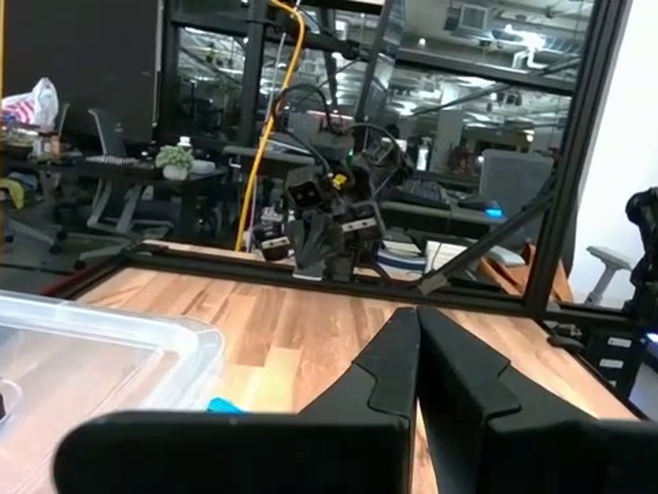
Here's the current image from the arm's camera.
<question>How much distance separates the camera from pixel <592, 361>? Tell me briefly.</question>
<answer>The depth is 31.8 inches.</answer>
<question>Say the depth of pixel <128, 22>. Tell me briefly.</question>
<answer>It's 131.3 inches away.</answer>
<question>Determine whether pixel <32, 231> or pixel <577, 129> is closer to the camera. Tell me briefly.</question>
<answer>Pixel <577, 129> is closer.</answer>
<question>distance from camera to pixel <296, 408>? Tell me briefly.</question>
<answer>The camera is 17.7 inches from pixel <296, 408>.</answer>
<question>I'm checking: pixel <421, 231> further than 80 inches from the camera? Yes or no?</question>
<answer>No</answer>
